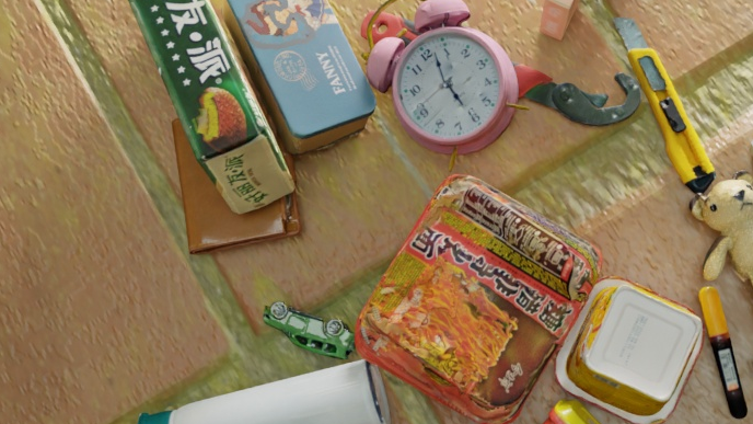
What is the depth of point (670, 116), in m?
0.93
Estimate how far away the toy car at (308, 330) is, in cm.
91.0
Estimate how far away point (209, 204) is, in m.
0.92
